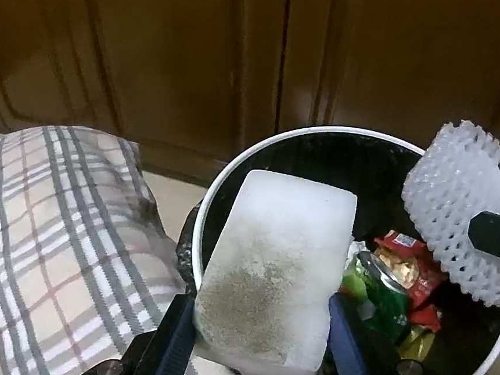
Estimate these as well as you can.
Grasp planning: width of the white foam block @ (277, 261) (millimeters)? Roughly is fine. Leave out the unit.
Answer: 45
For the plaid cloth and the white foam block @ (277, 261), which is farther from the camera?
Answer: plaid cloth
